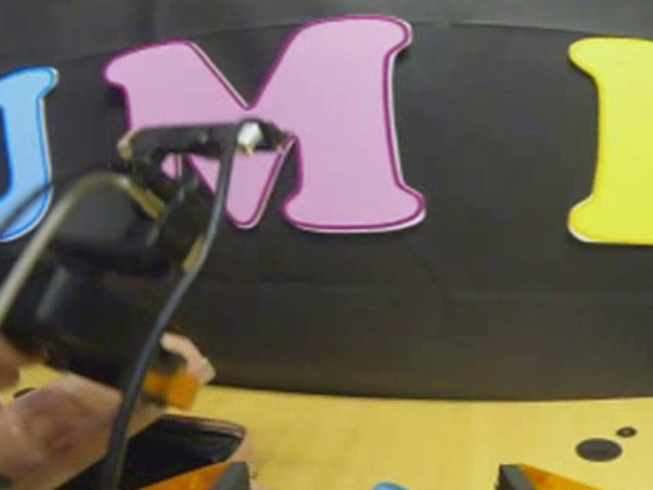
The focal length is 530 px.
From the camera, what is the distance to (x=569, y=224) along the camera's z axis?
0.520 m

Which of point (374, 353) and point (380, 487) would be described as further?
point (374, 353)

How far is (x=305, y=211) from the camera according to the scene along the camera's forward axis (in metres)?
0.568

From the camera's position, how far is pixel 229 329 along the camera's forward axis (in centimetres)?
64.2

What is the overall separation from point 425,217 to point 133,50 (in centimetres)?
43.2

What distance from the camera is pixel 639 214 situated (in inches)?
19.67

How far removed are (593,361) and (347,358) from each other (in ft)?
1.049

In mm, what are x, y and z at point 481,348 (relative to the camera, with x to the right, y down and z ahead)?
(189, 143, 587)

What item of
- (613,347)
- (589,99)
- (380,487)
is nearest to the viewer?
(380,487)

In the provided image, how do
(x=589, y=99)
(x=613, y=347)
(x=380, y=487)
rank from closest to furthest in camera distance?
(x=380, y=487) < (x=589, y=99) < (x=613, y=347)

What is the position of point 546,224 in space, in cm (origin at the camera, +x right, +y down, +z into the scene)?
(24.3, -2.9, 52.4)

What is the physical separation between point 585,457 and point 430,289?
0.962 feet

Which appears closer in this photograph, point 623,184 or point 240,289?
point 623,184

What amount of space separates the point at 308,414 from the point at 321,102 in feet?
1.455

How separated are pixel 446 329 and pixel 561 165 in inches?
10.12

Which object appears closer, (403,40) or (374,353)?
(403,40)

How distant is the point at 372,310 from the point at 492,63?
1.150 ft

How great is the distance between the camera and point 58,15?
0.577 metres

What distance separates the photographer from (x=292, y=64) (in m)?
0.533

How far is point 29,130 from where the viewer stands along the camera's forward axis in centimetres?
60.2

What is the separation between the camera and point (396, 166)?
53.9 cm

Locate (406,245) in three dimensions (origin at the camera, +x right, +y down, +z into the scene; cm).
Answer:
(8.9, 0.0, 56.0)

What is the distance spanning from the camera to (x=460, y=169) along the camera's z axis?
0.527m
